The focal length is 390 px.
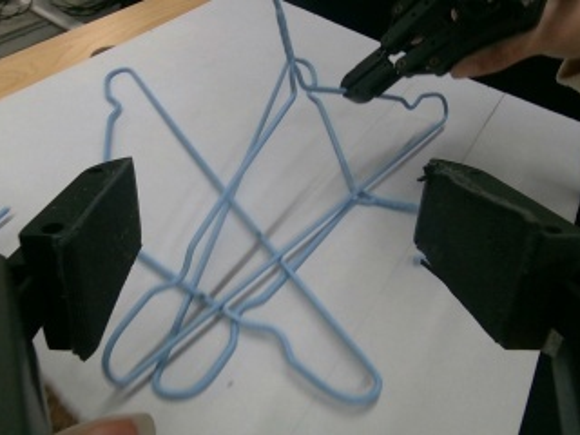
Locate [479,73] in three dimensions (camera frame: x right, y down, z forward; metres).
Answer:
(0.128, -0.098, 0.280)

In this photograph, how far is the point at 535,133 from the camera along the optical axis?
44.8 cm

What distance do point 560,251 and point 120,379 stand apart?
233 mm

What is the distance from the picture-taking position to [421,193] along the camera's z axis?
0.369 m

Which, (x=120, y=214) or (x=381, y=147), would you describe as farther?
(x=381, y=147)

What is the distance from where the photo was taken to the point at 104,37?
483 mm

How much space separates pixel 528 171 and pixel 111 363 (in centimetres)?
41.0

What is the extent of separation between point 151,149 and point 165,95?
0.275 feet

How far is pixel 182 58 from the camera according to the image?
445 millimetres

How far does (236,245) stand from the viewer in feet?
0.988

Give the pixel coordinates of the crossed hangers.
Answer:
(251, 272)

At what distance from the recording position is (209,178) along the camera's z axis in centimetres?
33.9

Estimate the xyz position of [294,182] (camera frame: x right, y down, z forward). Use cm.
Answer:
(0.3, -3.1, 35.2)

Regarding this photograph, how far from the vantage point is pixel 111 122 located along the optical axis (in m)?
0.359

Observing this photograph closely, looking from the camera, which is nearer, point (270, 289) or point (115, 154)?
point (270, 289)

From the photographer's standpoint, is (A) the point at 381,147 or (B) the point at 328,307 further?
(A) the point at 381,147

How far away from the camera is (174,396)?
0.228 m

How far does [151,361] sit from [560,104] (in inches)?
21.54
